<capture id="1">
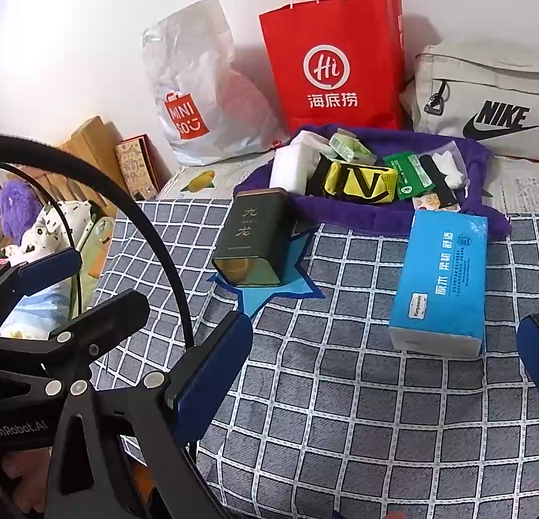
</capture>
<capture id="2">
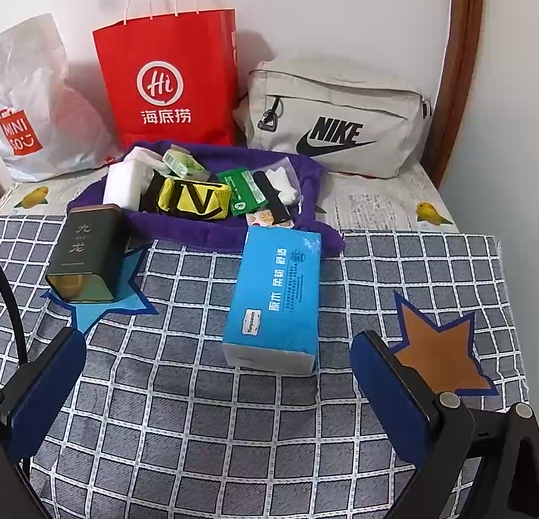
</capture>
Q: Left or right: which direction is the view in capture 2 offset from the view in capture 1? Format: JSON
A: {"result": "right"}
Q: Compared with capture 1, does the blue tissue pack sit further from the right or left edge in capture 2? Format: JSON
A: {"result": "right"}
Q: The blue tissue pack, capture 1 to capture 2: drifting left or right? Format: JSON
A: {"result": "left"}
